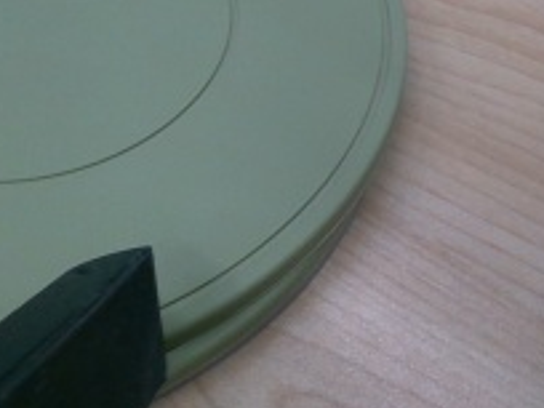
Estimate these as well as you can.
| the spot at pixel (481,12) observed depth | 15 centimetres |
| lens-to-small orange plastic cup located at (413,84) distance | can't see any small orange plastic cup |
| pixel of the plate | (78,84) |
